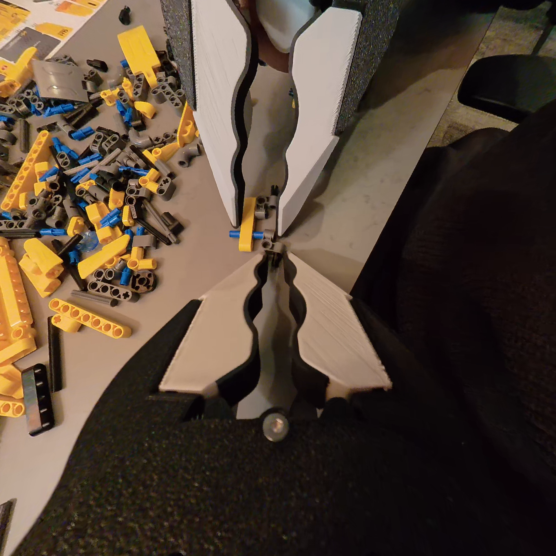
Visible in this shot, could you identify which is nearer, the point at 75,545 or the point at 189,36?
the point at 75,545

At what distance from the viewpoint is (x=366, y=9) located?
3.48 inches

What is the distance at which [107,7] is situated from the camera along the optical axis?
23.2 cm

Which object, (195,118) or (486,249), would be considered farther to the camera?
(486,249)

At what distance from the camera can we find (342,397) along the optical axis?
0.06 m

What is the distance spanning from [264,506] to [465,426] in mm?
164

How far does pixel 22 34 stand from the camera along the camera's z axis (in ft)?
0.75

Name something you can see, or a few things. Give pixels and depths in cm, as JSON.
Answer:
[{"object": "blue axle", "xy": [234, 234], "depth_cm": 15.7}, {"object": "grey table", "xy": [195, 270], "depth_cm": 15.9}, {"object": "black chair", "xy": [511, 84], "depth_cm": 28.0}, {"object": "end grey connector", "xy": [272, 245], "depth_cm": 15.7}, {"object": "dark knitted garment", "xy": [451, 301], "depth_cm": 16.6}, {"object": "short yellow beam", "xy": [247, 224], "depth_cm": 15.8}]

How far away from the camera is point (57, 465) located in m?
0.13

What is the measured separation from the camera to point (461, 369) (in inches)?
5.83

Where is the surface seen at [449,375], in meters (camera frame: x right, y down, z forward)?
(0.115, 0.065, 0.156)

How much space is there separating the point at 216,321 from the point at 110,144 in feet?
0.62

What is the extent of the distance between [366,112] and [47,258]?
0.827 ft

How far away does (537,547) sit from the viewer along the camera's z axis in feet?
0.41

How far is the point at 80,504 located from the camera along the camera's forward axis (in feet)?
0.14

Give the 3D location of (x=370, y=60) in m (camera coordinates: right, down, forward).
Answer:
(0.038, -0.089, 0.096)

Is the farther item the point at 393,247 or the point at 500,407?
the point at 393,247

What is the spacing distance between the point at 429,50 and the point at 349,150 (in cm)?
11.8
